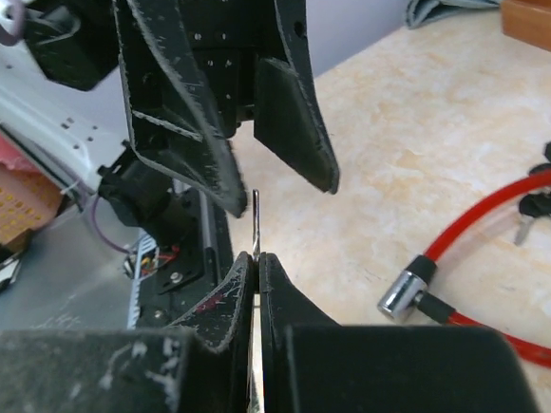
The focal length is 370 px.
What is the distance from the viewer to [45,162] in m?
0.74

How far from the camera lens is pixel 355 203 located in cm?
43.3

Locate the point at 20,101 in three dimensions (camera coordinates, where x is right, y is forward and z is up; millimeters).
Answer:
(-283, 405, 117)

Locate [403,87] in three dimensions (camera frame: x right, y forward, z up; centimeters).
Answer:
(18.6, 54.5, 17.3)

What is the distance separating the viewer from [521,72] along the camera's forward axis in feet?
1.48

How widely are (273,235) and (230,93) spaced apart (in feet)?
0.91

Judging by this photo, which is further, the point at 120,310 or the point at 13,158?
the point at 13,158

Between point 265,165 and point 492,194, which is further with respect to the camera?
point 265,165

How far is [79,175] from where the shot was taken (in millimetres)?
435

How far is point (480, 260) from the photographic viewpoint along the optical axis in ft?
1.05

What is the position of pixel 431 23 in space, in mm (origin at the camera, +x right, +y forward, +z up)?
(265, 631, 311)

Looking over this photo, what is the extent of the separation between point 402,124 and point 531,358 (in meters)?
0.32

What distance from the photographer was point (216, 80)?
195 millimetres

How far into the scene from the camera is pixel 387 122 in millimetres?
508

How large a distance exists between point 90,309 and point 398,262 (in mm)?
432

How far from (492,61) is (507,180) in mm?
220

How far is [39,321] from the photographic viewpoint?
22.33 inches

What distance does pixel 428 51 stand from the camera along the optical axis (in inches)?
22.67

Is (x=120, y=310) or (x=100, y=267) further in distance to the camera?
(x=100, y=267)

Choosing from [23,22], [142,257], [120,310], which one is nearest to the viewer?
[23,22]

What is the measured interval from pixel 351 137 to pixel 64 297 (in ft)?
1.67

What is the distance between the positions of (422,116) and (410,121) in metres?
0.01

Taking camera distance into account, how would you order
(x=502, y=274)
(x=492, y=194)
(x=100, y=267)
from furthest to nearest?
1. (x=100, y=267)
2. (x=492, y=194)
3. (x=502, y=274)
